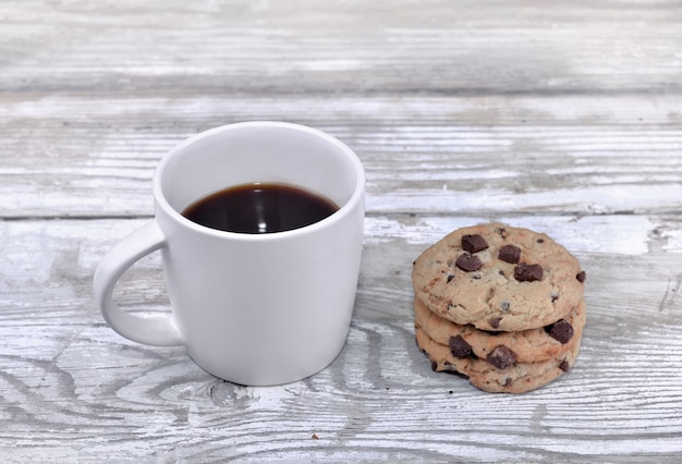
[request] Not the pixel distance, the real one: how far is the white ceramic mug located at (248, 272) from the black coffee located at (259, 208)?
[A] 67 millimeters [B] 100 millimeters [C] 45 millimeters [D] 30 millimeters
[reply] [A] 67 millimeters
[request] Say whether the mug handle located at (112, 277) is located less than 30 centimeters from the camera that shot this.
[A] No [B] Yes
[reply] [A] No
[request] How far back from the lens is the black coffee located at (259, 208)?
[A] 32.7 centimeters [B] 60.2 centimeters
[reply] [B] 60.2 centimeters
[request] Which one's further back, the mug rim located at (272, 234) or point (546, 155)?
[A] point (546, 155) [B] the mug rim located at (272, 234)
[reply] [A] point (546, 155)
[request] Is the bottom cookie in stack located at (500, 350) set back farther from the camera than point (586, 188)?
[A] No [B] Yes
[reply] [A] No
